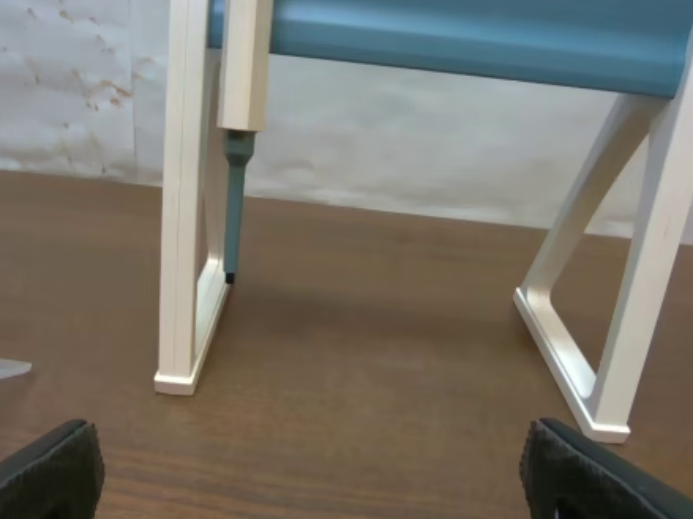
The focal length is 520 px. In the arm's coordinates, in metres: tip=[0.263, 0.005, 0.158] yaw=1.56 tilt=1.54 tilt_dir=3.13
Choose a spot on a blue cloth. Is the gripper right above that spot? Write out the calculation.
Blue cloth: pixel (586, 33)
Going straight down, the gripper lands: below the picture
Gap right in the picture ≈ 0.138 m
Gap up in the picture ≈ 0.231 m
Picture right, in the arm's axes = (cos(yaw), sin(yaw)) = (cos(1.56), sin(1.56)) = (0.011, 1.000)
Picture up, in the arm's axes = (-sin(yaw), cos(yaw)) = (-1.000, 0.011)
Move = gap right * picture right + gap up * picture up = 0.138 * (0.011, 1.000) + 0.231 * (-1.000, 0.011) = (-0.229, 0.141) m
Target = tip + move = (0.263, 0.005) + (-0.229, 0.141) = (0.034, 0.146) m
Length of the move = sqrt((-0.229)^2 + 0.141^2) = 0.269 m
Lined up (within 0.02 m)? 0.269 >= 0.02, so no
